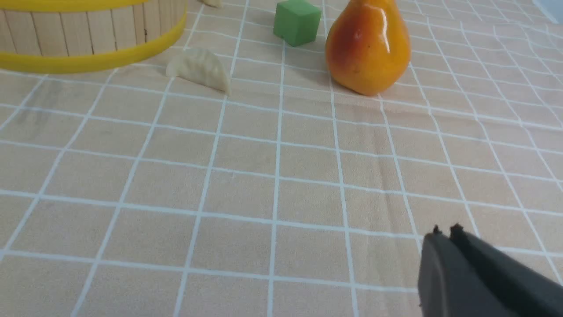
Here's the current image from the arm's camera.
I'm wondering how far the surface at (100, 135) is from the dumpling at pixel (198, 68). I need it in inches. No need to be exact. -> approximately 5 in
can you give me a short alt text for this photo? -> a gripper's view of a tan tablecloth with a white grid, with a few food-like items and a small green block near the top edge.
Which of these is closer to the viewer: the surface at (20, 85) or the surface at (169, 67)? -> the surface at (20, 85)
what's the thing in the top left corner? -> it's a round, yellowish wooden-looking container, maybe a steamer, that's partly out of view.
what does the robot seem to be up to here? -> it looks like it's working with toy food on a table, though nothing is being held in view so the exact task isn't clear.
